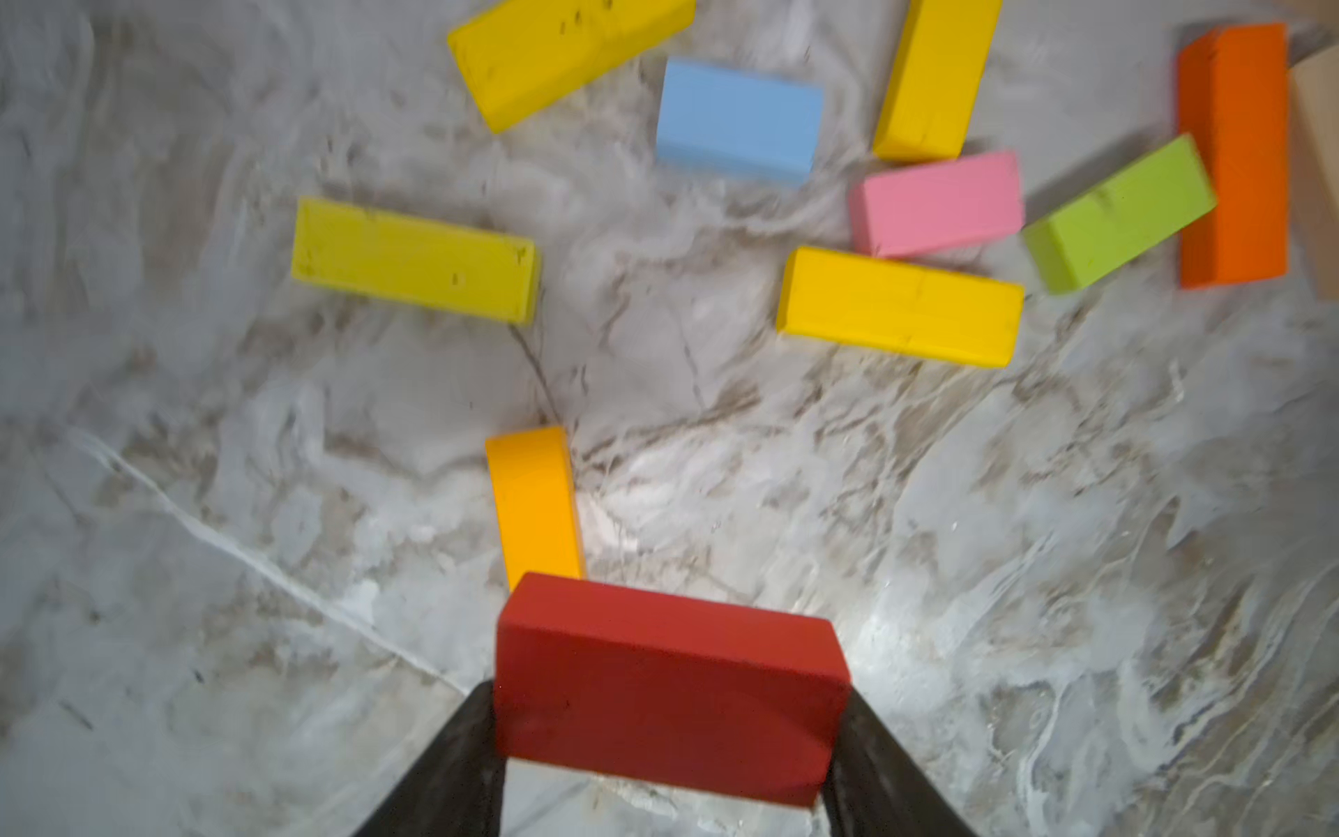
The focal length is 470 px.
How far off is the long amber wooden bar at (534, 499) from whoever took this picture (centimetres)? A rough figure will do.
~19 cm

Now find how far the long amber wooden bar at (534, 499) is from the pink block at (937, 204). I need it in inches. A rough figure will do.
~8 in

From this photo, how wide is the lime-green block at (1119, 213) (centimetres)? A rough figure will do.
~3 cm

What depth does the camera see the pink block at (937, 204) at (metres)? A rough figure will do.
~0.19 m

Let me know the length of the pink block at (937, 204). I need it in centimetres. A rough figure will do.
~7 cm

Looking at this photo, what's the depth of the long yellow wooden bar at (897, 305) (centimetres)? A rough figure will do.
~19 cm

